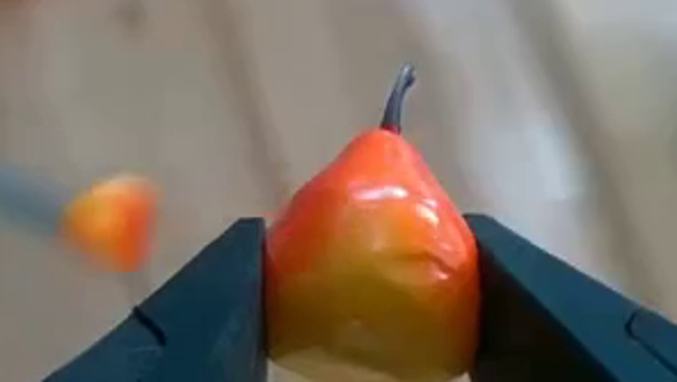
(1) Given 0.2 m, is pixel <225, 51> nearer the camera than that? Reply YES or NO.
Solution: NO
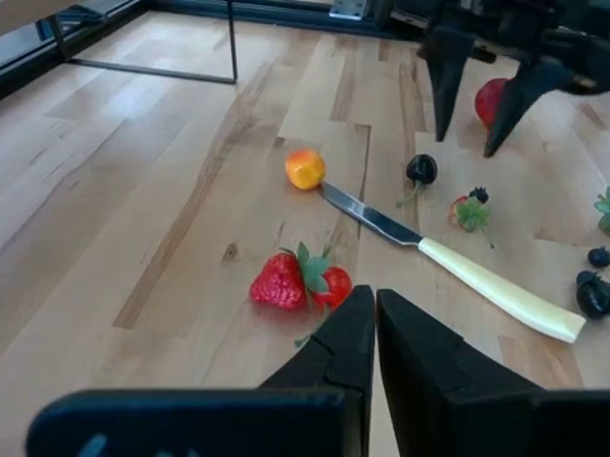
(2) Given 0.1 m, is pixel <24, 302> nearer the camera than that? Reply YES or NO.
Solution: NO
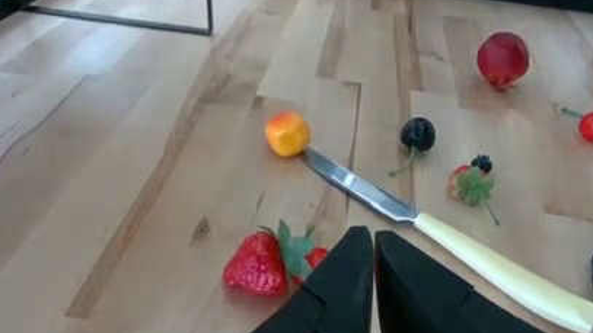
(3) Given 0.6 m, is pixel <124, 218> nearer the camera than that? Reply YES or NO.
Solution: YES
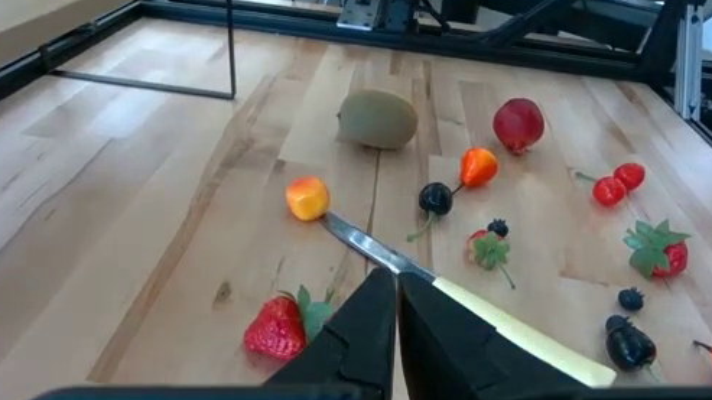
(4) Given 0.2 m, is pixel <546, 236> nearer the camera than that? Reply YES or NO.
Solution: NO
